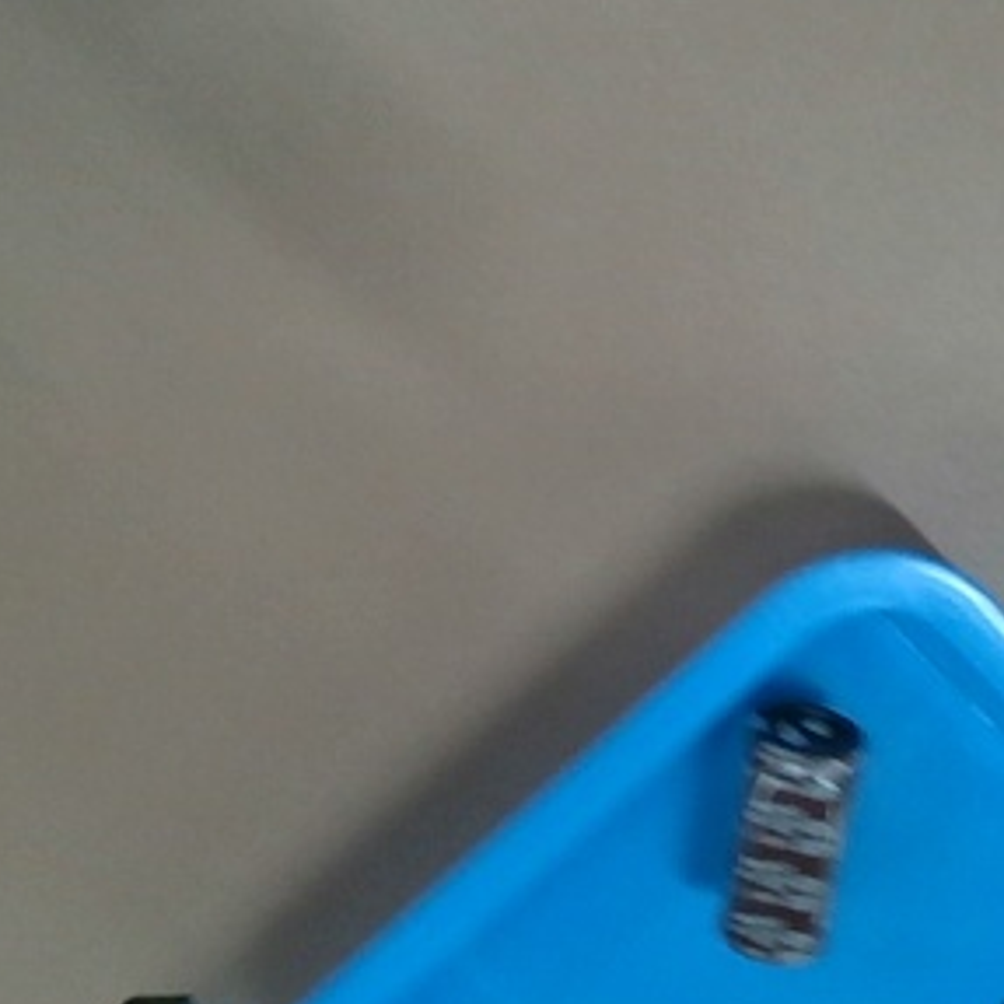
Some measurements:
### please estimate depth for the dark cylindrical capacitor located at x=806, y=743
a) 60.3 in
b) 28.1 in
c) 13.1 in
c

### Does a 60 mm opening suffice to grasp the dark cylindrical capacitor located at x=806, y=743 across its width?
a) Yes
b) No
a

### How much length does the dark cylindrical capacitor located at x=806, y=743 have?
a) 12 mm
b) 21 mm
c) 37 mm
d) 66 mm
d

